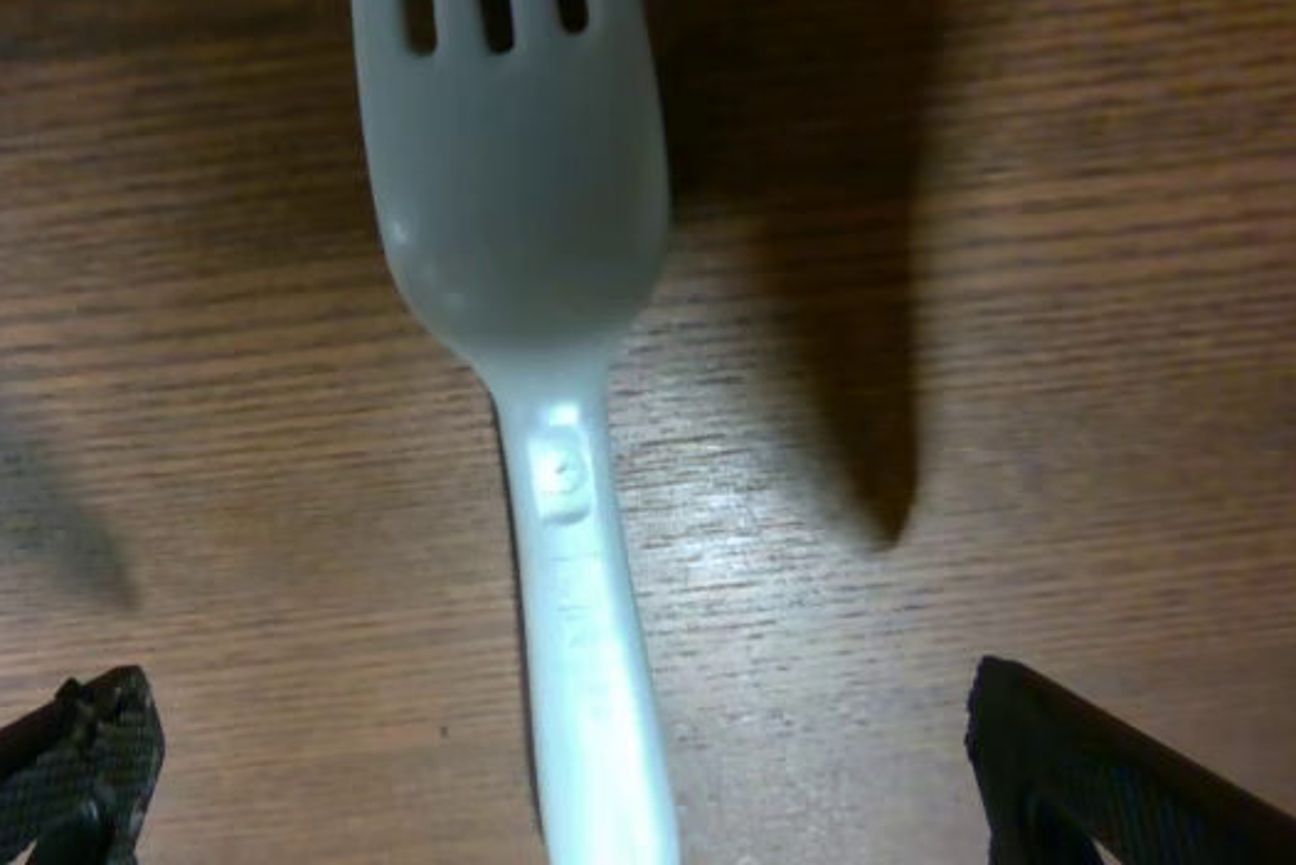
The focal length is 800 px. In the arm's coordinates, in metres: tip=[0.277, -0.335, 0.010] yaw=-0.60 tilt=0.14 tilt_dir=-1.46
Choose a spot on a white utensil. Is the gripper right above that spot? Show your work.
White utensil: pixel (513, 136)
Going straight down, the gripper lands at: (532, 628)
Error right in the picture ≈ -0.003 m
Error up in the picture ≈ 0.065 m
Picture right, in the arm's axes = (cos(yaw), sin(yaw)) = (cos(-0.60), sin(-0.60)) = (0.825, -0.565)
Picture up, in the arm's axes = (-sin(yaw), cos(yaw)) = (0.565, 0.825)
Move = error right * picture right + error up * picture up = -0.003 * (0.825, -0.565) + 0.065 * (0.565, 0.825) = (0.034, 0.055) m
Goal = tip + move = (0.277, -0.335) + (0.034, 0.055) = (0.311, -0.280) m
Distance to move = sqrt(0.034^2 + 0.055^2) = 0.065 m
Lined up (within 0.02 m)? 0.065 >= 0.02, so no
